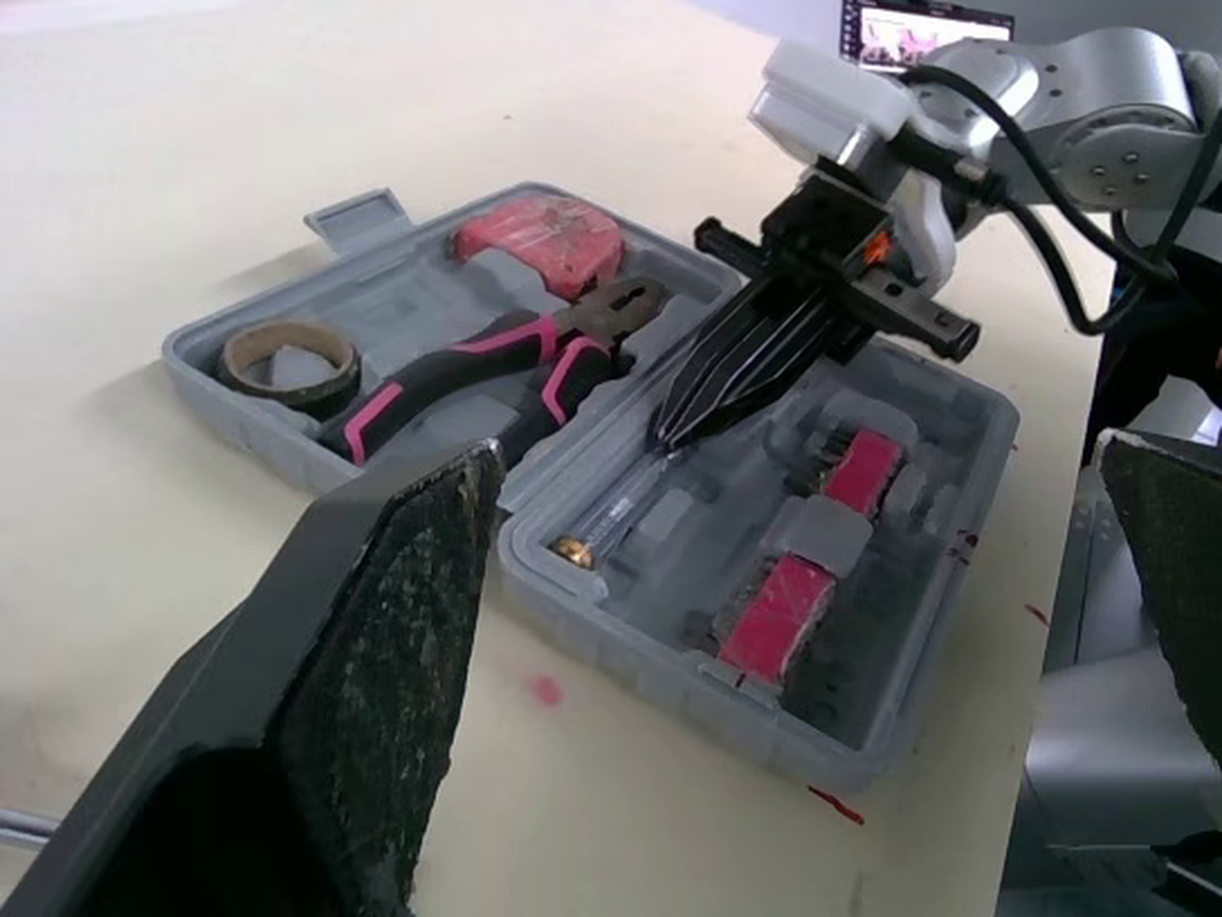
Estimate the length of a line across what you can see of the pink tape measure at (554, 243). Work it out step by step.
Real size ≈ 6.1 cm
Edges: (477, 215), (618, 267)
Apparent size = √((618 - 477)² + (267 - 215)²) = 150 px
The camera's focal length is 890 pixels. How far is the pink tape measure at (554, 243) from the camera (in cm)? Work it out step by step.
Distance = focal length · real size / apparent size = 890 · 6.1 / 150 = 36.2 cm
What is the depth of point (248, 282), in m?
0.32
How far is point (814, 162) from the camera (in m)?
0.27
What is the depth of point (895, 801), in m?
0.21
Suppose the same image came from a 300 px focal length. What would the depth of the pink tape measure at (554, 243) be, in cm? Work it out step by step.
Distance = focal length · real size / apparent size = 300 · 6.1 / 150 = 12.2 cm
